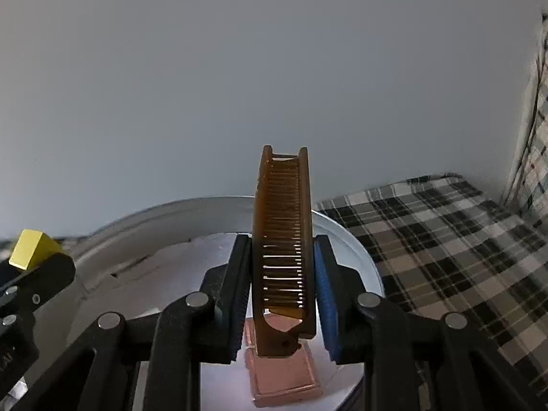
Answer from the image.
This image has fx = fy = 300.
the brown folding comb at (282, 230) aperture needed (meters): 0.025
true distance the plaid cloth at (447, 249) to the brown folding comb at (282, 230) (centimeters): 23.5
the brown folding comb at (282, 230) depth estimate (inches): 4.9
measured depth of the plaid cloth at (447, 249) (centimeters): 26.5
